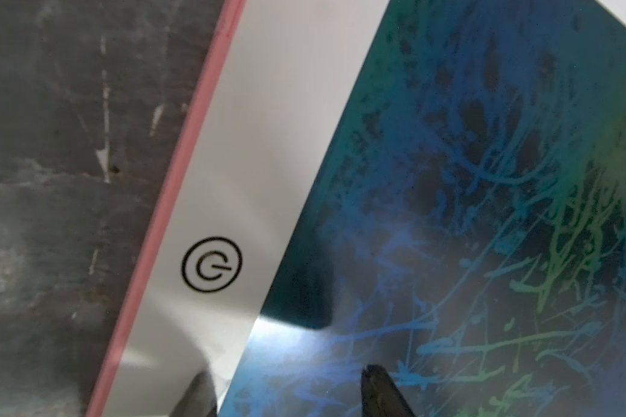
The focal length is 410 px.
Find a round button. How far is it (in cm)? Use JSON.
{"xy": [211, 265], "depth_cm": 8.8}
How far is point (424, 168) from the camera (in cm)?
9.9
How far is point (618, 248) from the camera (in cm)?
14.0
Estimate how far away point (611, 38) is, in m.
0.108
